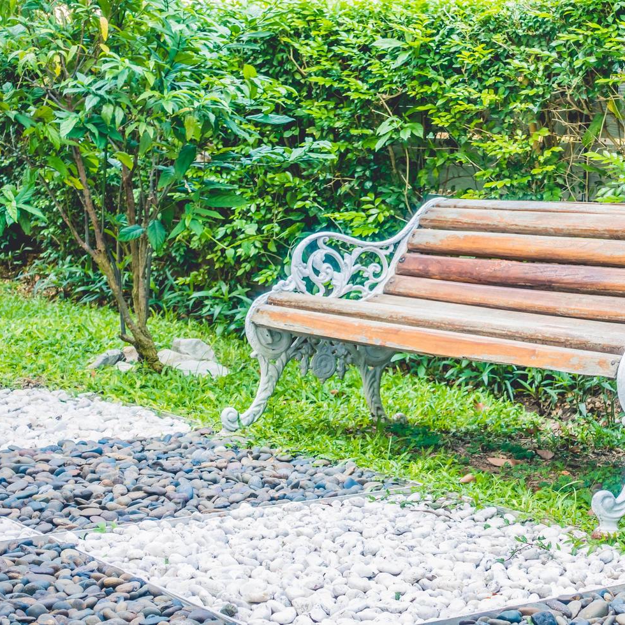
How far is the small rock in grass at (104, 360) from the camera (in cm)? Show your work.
Opposite edges: (89, 364), (124, 357)
Real span ≈ 23.0 cm
Span in the image = √((124 − 89)² + (364 − 357)²) = 36 px
Focal length ≈ 990 px
Distance = focal length × real span / span in the image = 990 × 23.0 / 36 = 632.5 cm
